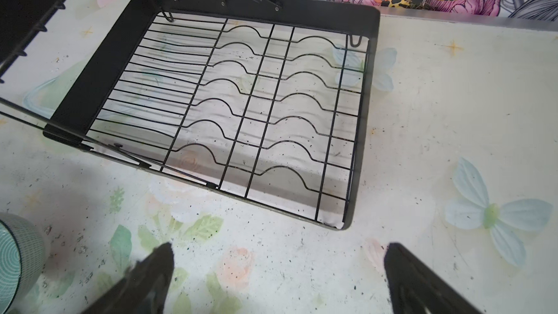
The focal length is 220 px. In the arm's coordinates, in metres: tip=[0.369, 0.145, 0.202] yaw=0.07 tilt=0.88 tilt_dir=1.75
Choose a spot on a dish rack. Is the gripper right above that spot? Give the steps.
Dish rack: pixel (218, 93)
Where the gripper would land: (297, 239)
Offset right in the image: about -0.115 m
Offset up in the image: about 0.198 m
Image right, in the arm's axes = (cos(yaw), sin(yaw)) = (cos(0.07), sin(0.07)) = (0.998, 0.070)
Image up, in the arm's axes = (-sin(yaw), cos(yaw)) = (-0.070, 0.998)
Move = offset right * image right + offset up * image up = -0.115 * (0.998, 0.070) + 0.198 * (-0.070, 0.998) = (-0.129, 0.190) m
New position = tip + move = (0.369, 0.145) + (-0.129, 0.190) = (0.240, 0.335) m
Length of the move = sqrt((-0.129)^2 + 0.190^2) = 0.230 m
Lined up (within 0.02 m)? 0.230 >= 0.02, so no
